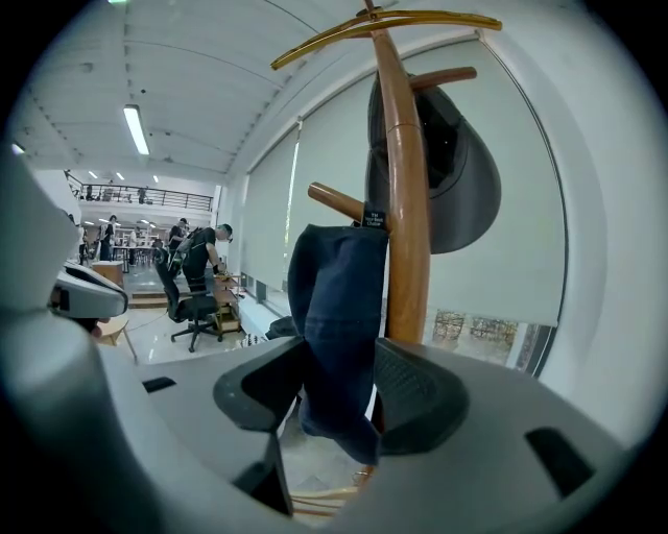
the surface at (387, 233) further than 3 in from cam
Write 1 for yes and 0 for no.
1
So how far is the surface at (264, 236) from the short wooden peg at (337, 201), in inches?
A string stretched from the surface at (264, 236) to the short wooden peg at (337, 201) would measure 75 in.
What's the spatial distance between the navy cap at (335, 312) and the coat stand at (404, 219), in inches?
A straight line from the navy cap at (335, 312) to the coat stand at (404, 219) would be 3 in long.
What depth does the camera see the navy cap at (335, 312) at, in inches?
Seen from the camera, the navy cap at (335, 312) lies at a depth of 4 in.
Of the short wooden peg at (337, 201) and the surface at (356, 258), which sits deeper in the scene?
Between the short wooden peg at (337, 201) and the surface at (356, 258), the greater distance from the camera belongs to the short wooden peg at (337, 201).
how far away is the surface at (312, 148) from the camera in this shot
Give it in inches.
The camera's distance to the surface at (312, 148) comes out to 47 in.
